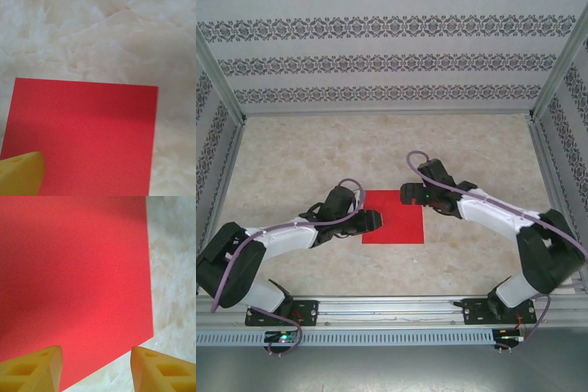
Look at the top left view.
the sheet @ <81, 130> L/R of the gripper: left
fingertip advance needed to reach the sheet @ <81, 130>: 9 cm
